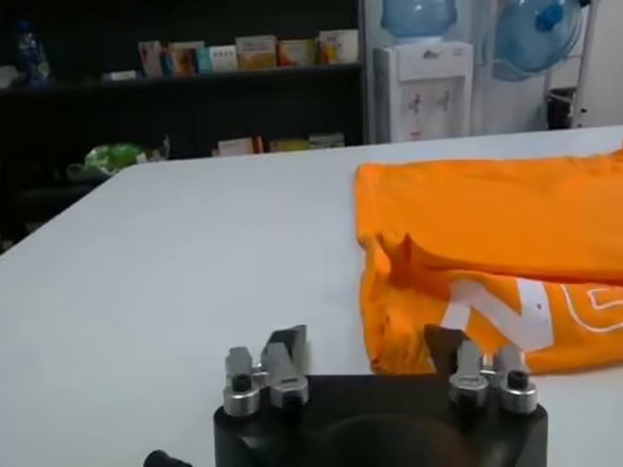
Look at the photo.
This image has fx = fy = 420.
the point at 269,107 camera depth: 69.5 in.
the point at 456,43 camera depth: 54.1 in.
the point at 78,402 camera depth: 8.5 in.
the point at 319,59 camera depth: 64.3 in.
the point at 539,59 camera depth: 53.9 in.
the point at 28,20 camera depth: 65.4 in.
